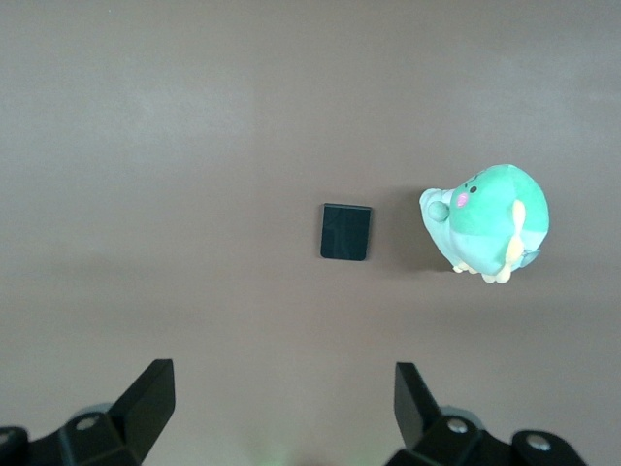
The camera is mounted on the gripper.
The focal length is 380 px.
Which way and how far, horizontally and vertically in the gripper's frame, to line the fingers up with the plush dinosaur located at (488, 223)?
20.2 cm to the right; 4.3 cm up.
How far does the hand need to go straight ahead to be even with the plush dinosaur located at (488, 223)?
24.3 cm.
